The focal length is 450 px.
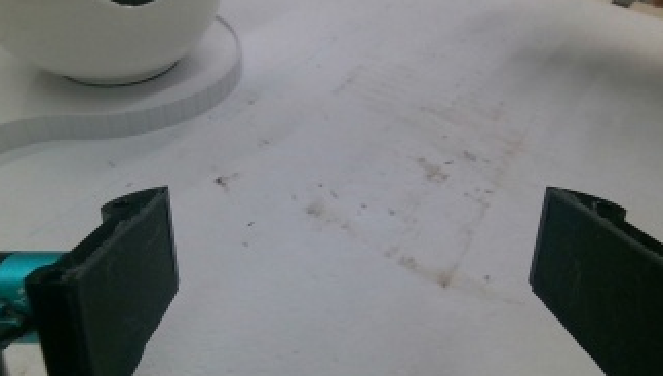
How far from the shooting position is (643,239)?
0.256 ft

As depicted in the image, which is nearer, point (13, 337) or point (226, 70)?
point (13, 337)

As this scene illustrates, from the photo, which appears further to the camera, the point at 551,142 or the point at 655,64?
the point at 655,64

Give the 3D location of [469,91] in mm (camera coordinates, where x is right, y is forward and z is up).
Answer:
(99, 329, 69)

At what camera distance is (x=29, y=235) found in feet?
0.619

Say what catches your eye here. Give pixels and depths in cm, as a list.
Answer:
- bowl [85, 21]: 20.6 cm

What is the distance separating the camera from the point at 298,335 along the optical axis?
0.560 ft

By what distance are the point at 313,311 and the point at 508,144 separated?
0.176 m

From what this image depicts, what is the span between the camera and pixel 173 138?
24.9cm

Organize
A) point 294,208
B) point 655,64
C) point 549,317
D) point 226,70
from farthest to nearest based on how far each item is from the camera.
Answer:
1. point 655,64
2. point 226,70
3. point 294,208
4. point 549,317

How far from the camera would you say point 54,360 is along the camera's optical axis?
6.4 centimetres

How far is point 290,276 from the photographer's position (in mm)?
191

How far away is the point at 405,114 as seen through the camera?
29.6 centimetres

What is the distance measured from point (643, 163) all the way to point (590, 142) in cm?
3.3

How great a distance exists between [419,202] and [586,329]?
0.150 meters

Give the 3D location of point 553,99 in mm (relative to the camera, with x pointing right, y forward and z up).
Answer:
(162, 335, 65)

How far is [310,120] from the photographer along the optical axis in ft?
0.912

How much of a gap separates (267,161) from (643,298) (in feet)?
0.639
